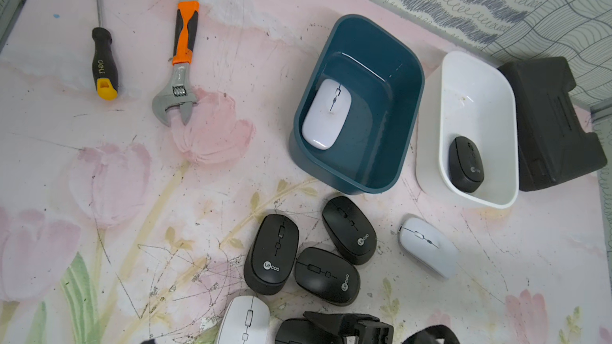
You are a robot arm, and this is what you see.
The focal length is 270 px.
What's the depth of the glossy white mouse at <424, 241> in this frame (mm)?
410 millimetres
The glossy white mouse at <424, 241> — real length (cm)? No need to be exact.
11 centimetres
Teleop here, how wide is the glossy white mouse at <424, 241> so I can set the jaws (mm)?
56 millimetres
